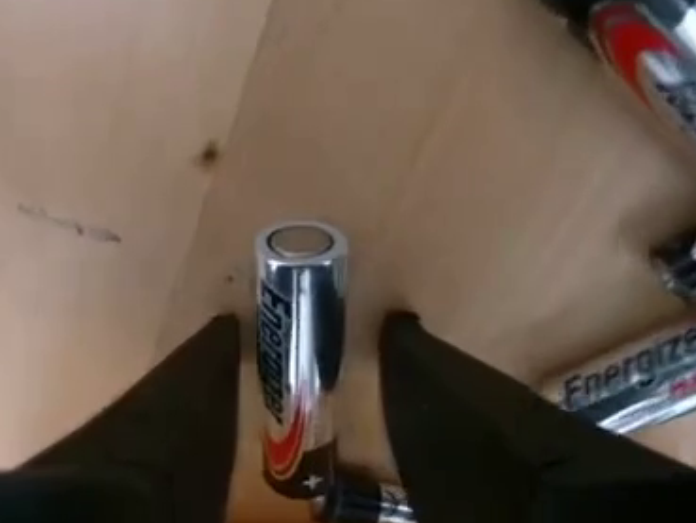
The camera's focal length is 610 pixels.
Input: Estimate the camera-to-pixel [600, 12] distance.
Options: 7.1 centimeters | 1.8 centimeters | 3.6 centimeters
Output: 7.1 centimeters
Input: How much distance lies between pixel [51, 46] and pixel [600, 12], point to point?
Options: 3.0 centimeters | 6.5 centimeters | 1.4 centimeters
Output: 6.5 centimeters
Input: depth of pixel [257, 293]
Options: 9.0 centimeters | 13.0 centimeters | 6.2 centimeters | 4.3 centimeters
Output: 9.0 centimeters
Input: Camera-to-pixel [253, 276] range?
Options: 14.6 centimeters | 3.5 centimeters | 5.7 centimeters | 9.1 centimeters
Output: 9.1 centimeters
